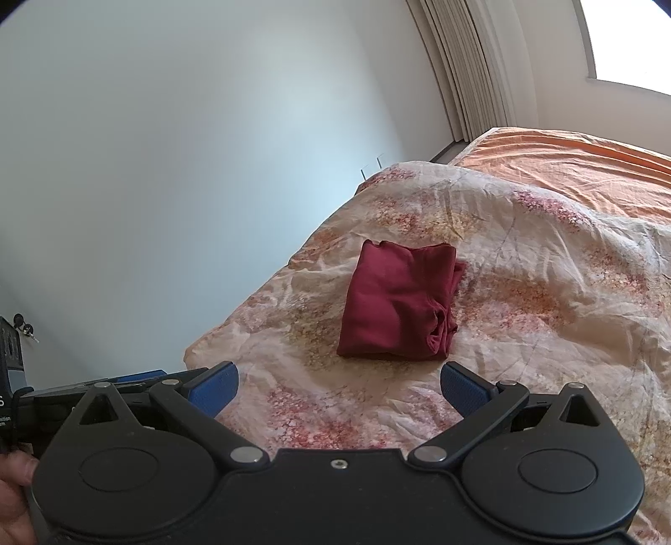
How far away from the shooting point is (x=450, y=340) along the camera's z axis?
50.4 centimetres

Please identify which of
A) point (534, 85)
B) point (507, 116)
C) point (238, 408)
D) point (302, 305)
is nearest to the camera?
point (238, 408)

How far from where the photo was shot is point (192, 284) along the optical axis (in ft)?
4.70

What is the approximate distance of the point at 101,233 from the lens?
1.05 metres

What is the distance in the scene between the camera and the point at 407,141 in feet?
7.12

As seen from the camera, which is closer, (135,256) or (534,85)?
(135,256)

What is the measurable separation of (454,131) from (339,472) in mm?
3023

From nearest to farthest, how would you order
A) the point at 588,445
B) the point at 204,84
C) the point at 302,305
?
the point at 588,445
the point at 302,305
the point at 204,84

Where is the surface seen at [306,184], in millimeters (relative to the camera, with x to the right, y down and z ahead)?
(-209, -587, 1714)

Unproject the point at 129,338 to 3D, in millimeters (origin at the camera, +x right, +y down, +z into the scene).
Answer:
(-1045, 251, 1255)

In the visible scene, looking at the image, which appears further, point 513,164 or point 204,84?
point 204,84

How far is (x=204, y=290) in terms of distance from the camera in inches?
58.29

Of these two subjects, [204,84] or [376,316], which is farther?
[204,84]

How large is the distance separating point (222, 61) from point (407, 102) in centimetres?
143.3

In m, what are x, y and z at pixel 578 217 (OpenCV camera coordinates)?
(0.506, -0.149, 0.516)

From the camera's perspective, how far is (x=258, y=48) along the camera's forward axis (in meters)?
1.23

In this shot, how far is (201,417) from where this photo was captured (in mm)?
68

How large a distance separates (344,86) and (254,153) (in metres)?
0.75

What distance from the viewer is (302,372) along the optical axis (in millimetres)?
562

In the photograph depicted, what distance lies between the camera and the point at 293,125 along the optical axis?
1.53 metres

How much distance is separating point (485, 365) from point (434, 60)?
2627mm

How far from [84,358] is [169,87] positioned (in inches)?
52.62

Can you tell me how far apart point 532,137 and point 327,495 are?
1.50 m
